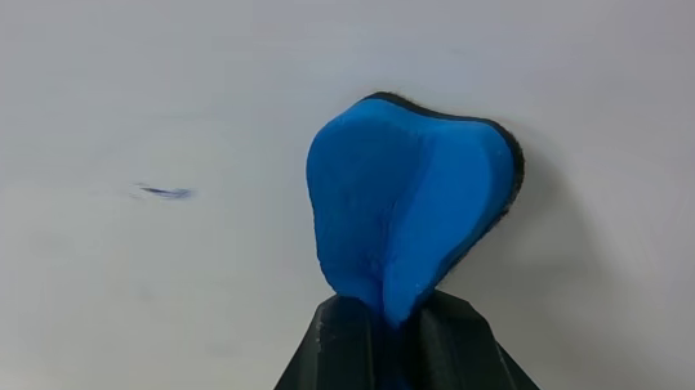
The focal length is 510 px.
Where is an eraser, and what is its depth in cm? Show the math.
Position in the image: (411, 204)
Opposite edges: (322, 270), (462, 117)
Apparent span = √((462 − 322)² + (270 − 117)²) = 207 px
Physical span ≈ 3.5 cm
Distance = focal length × physical span ÷ apparent span = 510 × 3.5 ÷ 207 = 8.6 cm
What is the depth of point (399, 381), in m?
0.090
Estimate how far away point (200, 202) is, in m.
0.103
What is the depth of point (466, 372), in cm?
7.0
